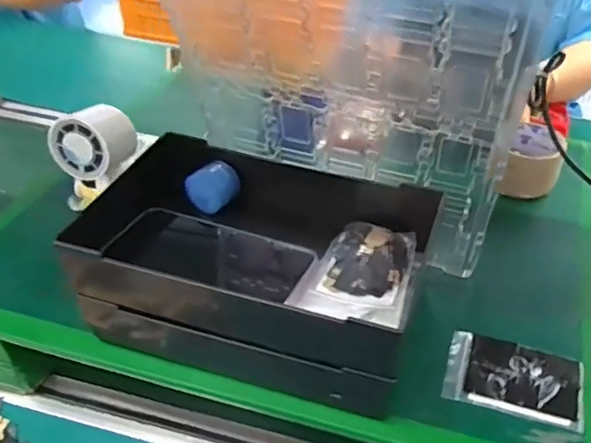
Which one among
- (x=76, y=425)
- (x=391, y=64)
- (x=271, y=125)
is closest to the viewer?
(x=391, y=64)

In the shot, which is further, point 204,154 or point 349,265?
point 204,154

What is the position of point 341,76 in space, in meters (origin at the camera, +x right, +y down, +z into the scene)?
(0.037, -0.104, 0.429)

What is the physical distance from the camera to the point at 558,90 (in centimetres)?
85.4

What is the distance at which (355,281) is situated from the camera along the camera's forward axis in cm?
43.5

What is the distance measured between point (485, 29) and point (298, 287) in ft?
0.726

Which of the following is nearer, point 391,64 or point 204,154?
point 391,64

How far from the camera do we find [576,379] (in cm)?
43.7

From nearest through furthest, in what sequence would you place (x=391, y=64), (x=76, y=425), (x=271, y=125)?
(x=391, y=64) → (x=271, y=125) → (x=76, y=425)

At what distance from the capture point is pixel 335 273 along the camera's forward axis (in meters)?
0.450

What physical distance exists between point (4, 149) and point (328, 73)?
740 millimetres

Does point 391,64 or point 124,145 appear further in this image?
point 124,145

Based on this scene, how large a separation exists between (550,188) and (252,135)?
0.354 meters

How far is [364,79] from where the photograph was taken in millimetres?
428

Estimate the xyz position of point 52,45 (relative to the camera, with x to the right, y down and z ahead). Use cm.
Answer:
(-52.9, -38.3, 138.5)

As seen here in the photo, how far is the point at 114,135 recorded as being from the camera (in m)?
0.585

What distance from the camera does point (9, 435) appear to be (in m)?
0.539

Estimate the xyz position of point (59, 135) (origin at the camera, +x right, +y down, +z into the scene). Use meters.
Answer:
(-0.218, -0.077, 0.576)

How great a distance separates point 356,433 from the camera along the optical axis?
0.426 metres

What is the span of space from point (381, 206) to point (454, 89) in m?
0.156

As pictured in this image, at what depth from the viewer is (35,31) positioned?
4.363ft

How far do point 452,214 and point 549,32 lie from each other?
62.3cm

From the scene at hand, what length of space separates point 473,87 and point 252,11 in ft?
0.517
